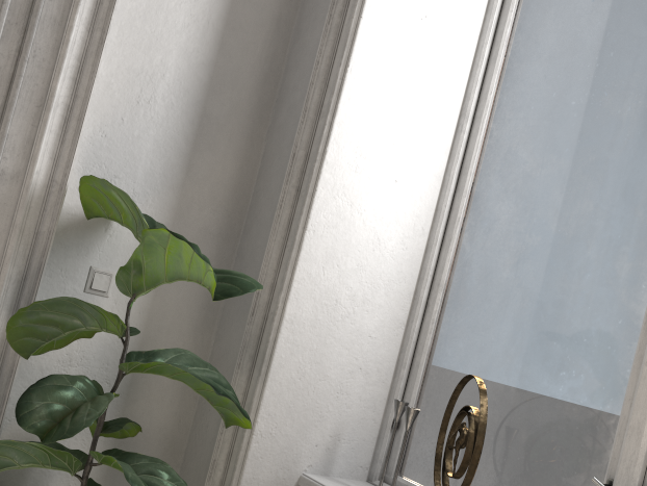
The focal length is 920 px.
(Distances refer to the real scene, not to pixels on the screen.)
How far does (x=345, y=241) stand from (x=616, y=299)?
0.80m

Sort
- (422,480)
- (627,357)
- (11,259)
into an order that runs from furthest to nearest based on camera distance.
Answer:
(422,480), (11,259), (627,357)

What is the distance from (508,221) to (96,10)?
4.43 ft

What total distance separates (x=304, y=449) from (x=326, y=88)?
3.55ft

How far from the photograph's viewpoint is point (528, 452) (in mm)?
2492

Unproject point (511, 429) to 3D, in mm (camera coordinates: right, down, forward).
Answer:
(516, 513, 2558)

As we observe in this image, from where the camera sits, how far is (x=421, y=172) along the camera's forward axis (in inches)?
115

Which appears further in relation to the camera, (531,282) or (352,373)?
(352,373)

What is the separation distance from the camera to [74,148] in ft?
8.56

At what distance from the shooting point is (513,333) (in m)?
2.64

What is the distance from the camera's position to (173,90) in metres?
2.81

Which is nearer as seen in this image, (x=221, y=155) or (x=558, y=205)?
(x=558, y=205)

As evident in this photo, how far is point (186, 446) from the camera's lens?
2937mm

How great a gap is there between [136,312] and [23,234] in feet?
1.40

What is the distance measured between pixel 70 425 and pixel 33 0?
1.25 meters

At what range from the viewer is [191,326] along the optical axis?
2919 mm

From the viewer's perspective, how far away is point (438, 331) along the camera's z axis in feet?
9.47

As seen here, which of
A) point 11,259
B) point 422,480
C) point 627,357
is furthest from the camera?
point 422,480

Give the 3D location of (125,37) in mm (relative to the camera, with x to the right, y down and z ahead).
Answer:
(-586, -606, 2712)

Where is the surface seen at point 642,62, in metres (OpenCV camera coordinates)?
(0.85, -0.48, 2.51)

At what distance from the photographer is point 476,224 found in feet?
9.41

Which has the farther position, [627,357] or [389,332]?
[389,332]

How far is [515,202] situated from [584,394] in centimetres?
63
